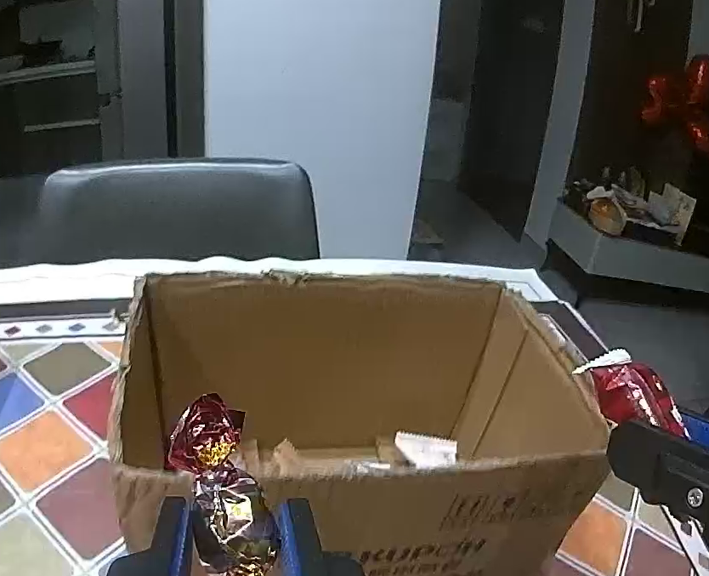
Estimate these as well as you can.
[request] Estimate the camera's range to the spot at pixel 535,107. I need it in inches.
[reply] 105.3 in from the camera.
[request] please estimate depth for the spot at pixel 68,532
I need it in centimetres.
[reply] It's 27.4 cm away.
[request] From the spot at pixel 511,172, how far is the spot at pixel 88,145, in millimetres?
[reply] I get 2546 mm.
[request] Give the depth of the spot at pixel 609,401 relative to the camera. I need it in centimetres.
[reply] About 14.5 cm.
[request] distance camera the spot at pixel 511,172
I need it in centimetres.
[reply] It's 297.4 cm away.
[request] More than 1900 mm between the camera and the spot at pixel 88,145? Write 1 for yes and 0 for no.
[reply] 1
